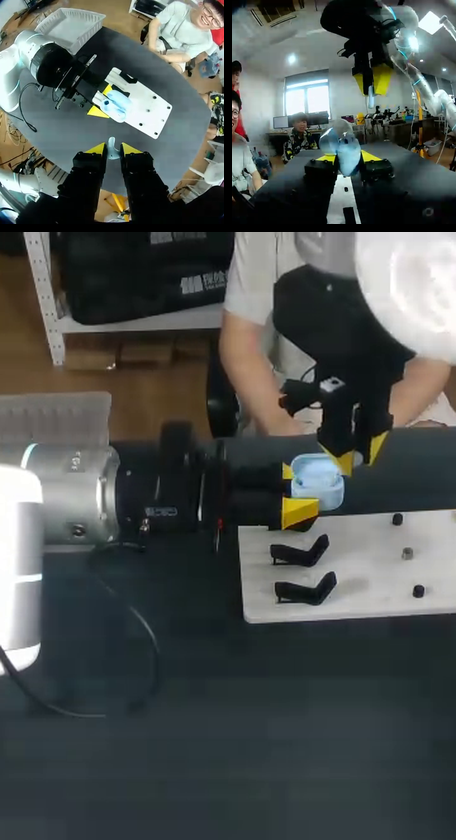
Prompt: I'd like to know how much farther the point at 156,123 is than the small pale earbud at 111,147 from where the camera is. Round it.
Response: ~26cm

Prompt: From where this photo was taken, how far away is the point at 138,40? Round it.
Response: ~115cm

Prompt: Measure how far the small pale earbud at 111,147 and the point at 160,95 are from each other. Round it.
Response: ~36cm

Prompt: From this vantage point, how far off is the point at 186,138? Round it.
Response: ~39cm

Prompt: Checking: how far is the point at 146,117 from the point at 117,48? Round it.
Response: ~31cm

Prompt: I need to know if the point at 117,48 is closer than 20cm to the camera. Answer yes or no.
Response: No

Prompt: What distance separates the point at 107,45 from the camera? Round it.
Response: ~36cm

